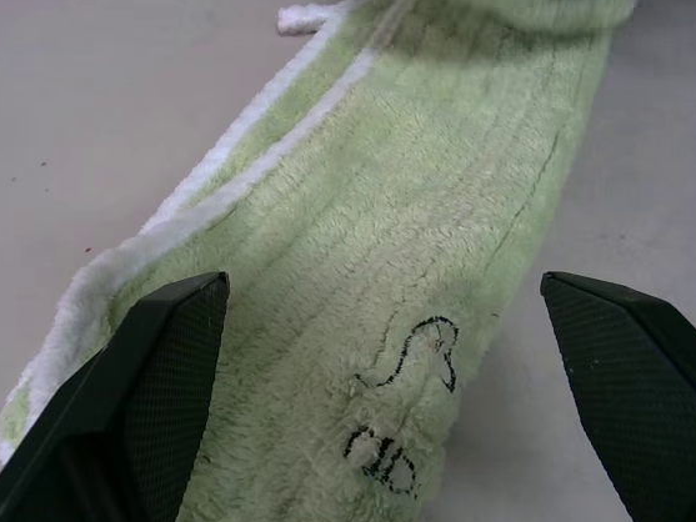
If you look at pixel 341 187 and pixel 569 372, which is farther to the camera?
pixel 341 187

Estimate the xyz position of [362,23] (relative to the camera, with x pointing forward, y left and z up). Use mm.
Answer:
(194, -6, 95)

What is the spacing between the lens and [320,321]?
125 mm

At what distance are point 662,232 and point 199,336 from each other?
162mm

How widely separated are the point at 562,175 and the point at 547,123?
0.84 inches

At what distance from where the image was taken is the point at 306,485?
4.07 inches

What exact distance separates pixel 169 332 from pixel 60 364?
40 mm

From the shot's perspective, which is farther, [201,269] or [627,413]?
[201,269]

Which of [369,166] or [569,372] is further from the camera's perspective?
[369,166]

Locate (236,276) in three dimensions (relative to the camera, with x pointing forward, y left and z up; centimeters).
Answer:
(12.9, 2.9, -0.4)

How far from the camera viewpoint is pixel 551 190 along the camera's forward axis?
6.51 inches

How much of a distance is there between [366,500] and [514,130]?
13.1 cm

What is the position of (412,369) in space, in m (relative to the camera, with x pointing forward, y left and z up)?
(0.119, -0.015, -0.026)

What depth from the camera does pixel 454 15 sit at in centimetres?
19.4

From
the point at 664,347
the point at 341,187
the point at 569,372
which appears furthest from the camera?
the point at 341,187

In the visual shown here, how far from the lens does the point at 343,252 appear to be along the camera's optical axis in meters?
0.139

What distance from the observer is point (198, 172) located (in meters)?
0.155

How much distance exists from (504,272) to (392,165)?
4.9cm

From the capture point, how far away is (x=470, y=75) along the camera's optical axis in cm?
18.6

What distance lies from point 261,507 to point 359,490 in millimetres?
21

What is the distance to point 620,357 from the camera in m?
0.078

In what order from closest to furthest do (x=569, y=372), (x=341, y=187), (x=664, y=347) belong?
(x=664, y=347)
(x=569, y=372)
(x=341, y=187)

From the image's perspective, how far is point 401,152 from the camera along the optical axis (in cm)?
16.4
